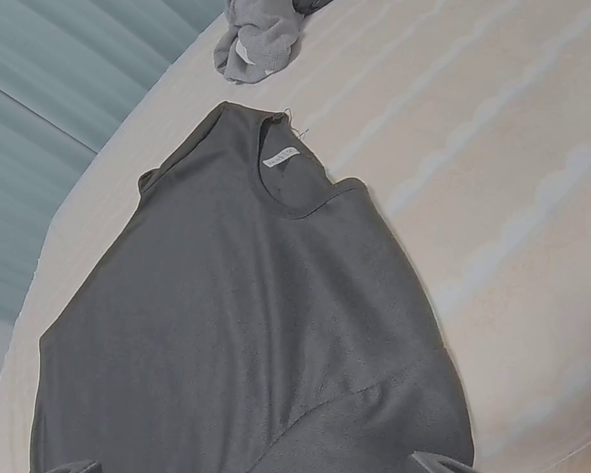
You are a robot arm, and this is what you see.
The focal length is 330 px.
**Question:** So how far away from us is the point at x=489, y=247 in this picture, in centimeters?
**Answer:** 17.4 centimeters

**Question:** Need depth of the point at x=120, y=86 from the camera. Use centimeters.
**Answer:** 148.6 centimeters

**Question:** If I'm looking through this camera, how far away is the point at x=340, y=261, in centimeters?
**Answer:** 22.0 centimeters

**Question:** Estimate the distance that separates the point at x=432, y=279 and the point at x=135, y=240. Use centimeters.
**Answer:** 41.6 centimeters

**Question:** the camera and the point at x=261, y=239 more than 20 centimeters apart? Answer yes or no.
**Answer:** Yes

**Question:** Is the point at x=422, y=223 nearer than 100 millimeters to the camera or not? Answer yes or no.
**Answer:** No

